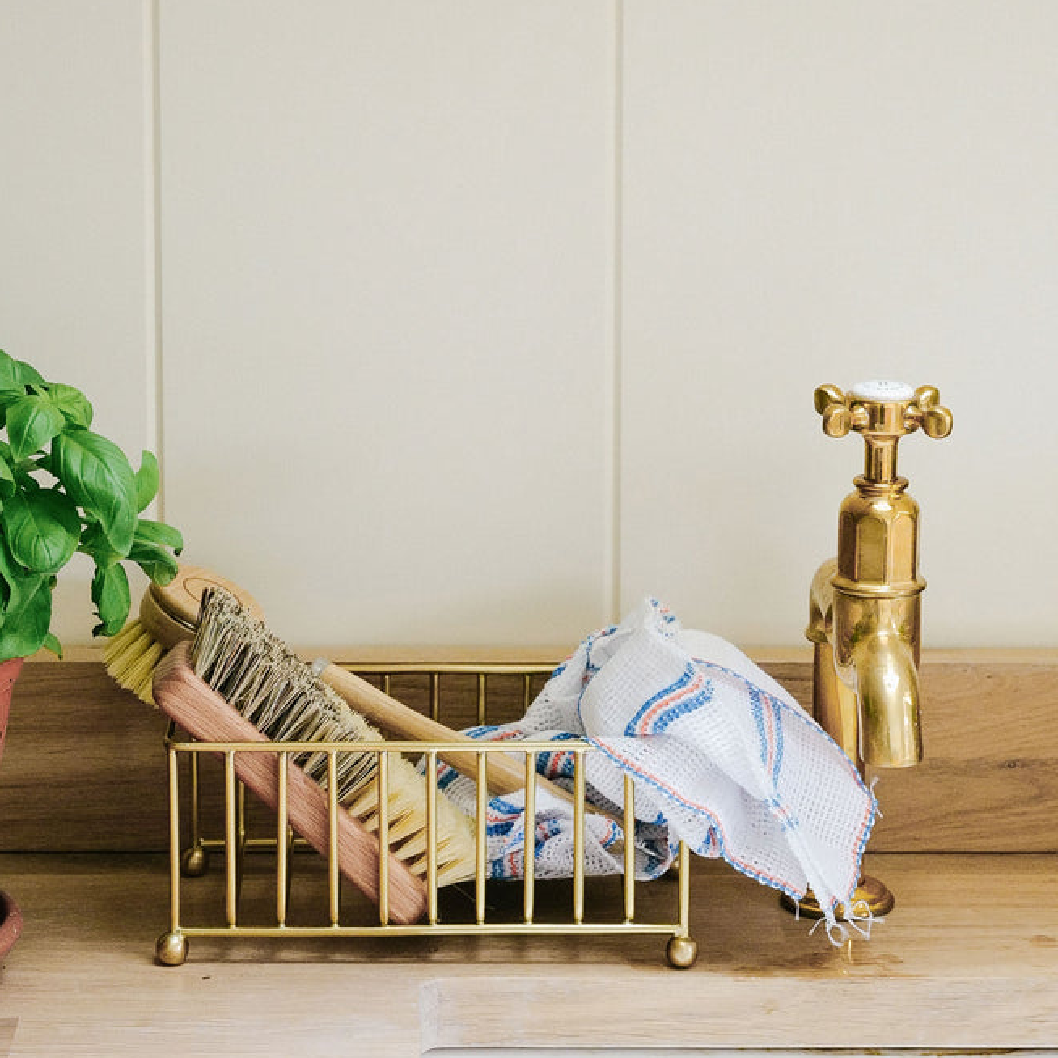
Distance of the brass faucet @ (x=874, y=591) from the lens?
1.012 meters
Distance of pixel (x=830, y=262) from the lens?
1.149 meters
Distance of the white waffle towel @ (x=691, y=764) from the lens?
0.998 meters
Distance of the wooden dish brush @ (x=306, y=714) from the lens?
0.998 meters
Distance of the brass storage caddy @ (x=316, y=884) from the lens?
1.090 meters
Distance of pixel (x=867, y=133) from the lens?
1.143 meters
